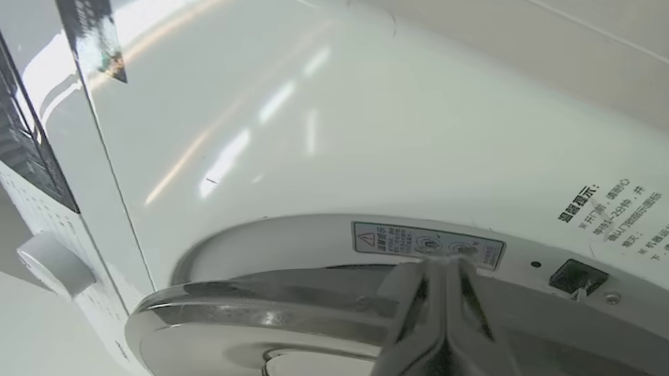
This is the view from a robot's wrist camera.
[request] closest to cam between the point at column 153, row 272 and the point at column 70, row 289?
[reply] point at column 153, row 272
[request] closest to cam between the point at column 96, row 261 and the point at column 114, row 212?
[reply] point at column 114, row 212
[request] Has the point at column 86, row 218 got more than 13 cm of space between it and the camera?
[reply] Yes.
